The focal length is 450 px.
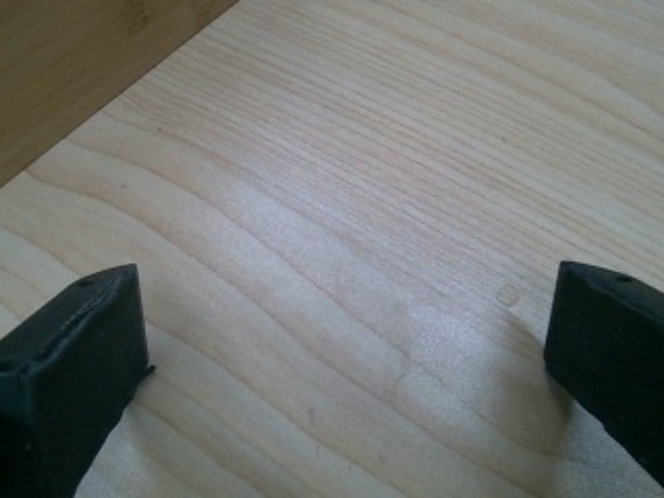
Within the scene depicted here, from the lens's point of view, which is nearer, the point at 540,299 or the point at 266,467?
the point at 266,467

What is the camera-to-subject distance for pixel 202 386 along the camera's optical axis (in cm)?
9.4

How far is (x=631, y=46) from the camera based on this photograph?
5.95 inches

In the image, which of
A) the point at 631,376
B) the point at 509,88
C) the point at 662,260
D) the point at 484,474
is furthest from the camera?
the point at 509,88

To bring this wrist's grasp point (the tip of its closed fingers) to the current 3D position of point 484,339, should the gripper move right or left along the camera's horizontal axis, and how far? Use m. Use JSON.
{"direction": "right", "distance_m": 0.032}

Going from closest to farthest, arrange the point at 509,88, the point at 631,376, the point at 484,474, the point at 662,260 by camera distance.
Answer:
the point at 631,376, the point at 484,474, the point at 662,260, the point at 509,88

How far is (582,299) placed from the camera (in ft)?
0.26

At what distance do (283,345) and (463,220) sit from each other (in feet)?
0.18

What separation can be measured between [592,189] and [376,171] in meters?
0.06

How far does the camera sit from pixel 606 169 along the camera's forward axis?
12.7 cm

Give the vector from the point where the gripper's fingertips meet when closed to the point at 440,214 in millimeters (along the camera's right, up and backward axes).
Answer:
(26, 15, -4)

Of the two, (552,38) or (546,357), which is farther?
(552,38)

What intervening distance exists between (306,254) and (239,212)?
0.068 ft

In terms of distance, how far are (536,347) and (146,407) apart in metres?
0.09

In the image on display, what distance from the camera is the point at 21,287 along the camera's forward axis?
10.2 centimetres

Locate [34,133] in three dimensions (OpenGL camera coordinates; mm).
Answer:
(-79, 30, -114)

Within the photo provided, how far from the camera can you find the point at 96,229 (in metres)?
0.11

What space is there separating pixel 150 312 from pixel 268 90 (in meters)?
0.07

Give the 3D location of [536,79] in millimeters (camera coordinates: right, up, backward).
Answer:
(62, 52, -142)

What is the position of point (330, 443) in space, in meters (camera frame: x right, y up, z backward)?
(0.000, -0.039, -0.090)

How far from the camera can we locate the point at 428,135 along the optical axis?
0.13m

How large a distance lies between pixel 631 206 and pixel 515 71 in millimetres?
54

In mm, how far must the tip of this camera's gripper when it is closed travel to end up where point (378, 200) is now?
22

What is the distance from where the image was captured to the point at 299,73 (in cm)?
13.9

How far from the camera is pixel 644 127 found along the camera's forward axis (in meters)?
0.13

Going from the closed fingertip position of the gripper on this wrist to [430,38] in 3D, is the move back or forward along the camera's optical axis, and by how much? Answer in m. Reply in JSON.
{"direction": "forward", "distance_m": 0.036}
